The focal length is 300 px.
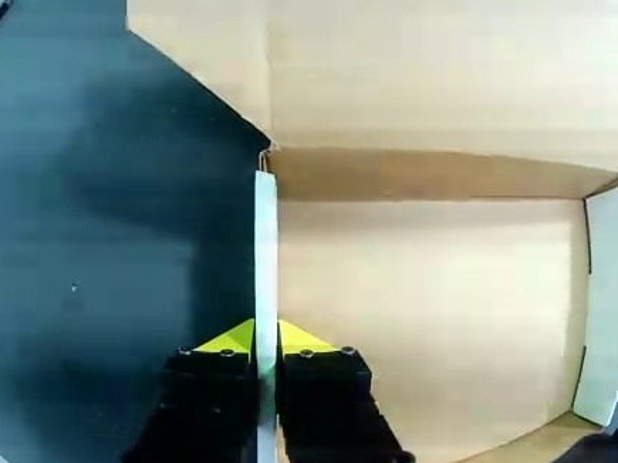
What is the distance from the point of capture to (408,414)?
4.81 inches

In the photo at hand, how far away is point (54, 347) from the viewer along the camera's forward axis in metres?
0.108

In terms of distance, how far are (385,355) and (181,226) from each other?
0.105m

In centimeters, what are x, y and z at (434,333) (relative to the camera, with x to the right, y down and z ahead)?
(5.8, 4.6, 12.3)

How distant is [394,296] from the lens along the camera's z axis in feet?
0.405

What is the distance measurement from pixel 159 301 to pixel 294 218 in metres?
0.068

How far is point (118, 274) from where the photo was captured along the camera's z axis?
0.375ft

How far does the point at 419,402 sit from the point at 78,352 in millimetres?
170

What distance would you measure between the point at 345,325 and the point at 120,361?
0.104m

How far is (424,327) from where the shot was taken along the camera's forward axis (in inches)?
4.86

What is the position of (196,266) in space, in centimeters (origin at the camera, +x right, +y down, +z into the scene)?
(-4.6, 1.5, 11.6)

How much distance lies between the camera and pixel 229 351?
0.268 ft

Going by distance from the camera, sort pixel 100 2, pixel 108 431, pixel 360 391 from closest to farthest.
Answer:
pixel 360 391 < pixel 108 431 < pixel 100 2

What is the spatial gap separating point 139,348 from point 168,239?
0.052m

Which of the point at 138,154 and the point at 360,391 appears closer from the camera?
the point at 360,391

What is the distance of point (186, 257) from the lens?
11.7cm

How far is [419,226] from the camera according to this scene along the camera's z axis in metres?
0.125

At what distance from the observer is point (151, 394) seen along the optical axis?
0.109m

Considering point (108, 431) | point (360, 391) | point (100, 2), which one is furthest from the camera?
point (100, 2)

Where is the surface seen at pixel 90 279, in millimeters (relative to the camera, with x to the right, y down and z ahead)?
(-102, 25, 113)

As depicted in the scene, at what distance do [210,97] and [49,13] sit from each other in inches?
8.65

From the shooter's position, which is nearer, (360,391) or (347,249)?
(360,391)

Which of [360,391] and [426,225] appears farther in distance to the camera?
[426,225]
